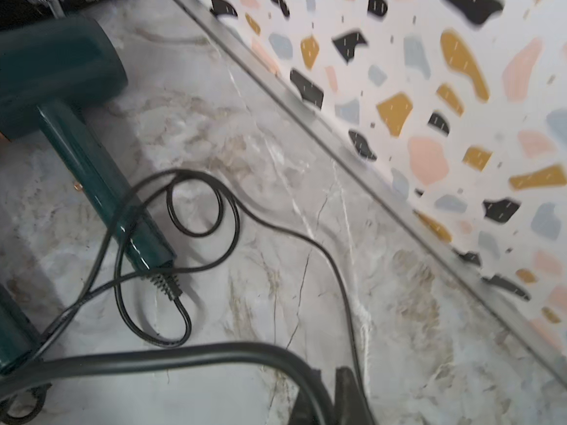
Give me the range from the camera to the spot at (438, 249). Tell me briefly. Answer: Close to 400 mm.
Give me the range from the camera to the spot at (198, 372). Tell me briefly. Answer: Close to 303 mm.
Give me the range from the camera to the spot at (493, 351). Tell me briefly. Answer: Close to 356 mm.
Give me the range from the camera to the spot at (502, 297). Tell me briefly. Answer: Close to 395 mm.
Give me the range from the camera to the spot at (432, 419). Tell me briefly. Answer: Close to 321 mm.
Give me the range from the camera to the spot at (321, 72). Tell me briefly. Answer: Close to 389 mm.
